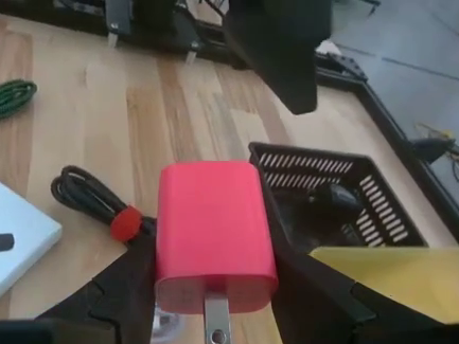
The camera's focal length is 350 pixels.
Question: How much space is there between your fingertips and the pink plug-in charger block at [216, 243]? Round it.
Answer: My estimate: 2cm.

